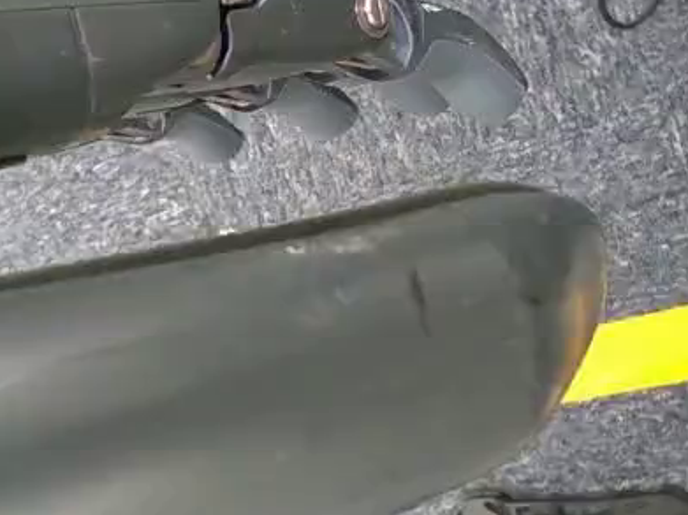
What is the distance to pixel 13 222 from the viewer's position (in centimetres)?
95.2

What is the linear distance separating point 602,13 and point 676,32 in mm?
57

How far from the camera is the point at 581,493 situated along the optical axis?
2.113ft

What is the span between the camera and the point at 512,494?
2.214 feet

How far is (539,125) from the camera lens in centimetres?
63.1

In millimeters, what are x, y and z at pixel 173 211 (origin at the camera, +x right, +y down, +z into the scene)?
(-188, -50, 832)

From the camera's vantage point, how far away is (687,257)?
0.59m

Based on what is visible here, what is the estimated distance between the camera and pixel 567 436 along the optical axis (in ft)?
2.12

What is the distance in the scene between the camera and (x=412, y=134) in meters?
0.69

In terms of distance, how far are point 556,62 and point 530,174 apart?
9.2cm

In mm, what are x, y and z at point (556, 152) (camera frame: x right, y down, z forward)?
(175, -86, 625)

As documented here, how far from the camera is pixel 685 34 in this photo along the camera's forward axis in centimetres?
57.2

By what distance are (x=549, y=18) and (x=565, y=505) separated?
0.41 m

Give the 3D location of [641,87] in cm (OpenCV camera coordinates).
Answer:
(23.0, -13.2, 59.0)

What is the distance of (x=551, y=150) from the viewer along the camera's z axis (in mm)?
627
